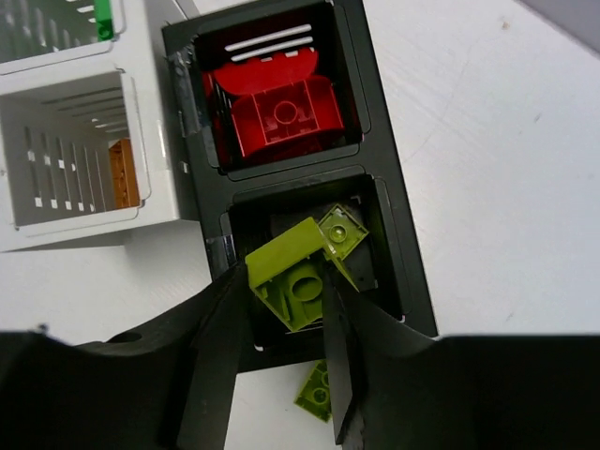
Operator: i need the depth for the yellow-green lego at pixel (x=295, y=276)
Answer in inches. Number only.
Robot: 5.7
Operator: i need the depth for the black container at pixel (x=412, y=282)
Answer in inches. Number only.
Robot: 7.1
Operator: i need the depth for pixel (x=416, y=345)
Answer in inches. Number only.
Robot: 2.8
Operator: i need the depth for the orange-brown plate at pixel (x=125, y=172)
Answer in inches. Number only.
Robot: 11.1
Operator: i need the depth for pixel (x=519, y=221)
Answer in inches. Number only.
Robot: 11.8
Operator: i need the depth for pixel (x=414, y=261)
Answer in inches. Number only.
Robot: 7.1
